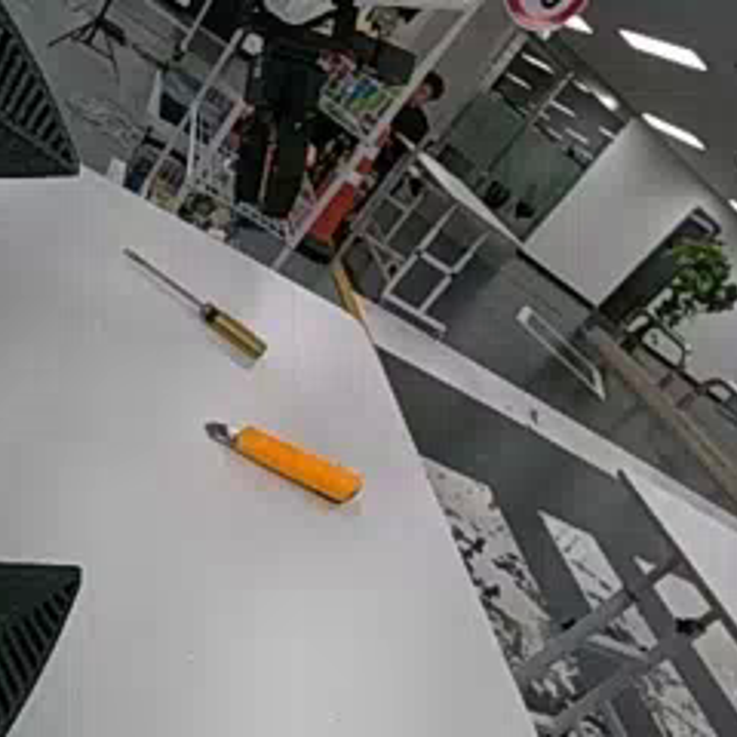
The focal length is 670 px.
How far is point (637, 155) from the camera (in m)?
6.92
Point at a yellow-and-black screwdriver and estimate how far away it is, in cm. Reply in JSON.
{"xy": [222, 323], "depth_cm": 69.9}
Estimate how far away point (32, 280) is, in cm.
56.8
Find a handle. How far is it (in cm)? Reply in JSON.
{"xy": [333, 480], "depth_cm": 58.1}
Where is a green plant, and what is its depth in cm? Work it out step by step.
Location: (701, 293)
Opposite edges: (678, 244), (700, 311)
Apparent span = √((700 - 678)² + (311 - 244)²) = 71 px
Real span ≈ 76.1 cm
Depth = focal length · real span / apparent span = 670 · 76.1 / 71 = 718.1 cm
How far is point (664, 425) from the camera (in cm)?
658.6
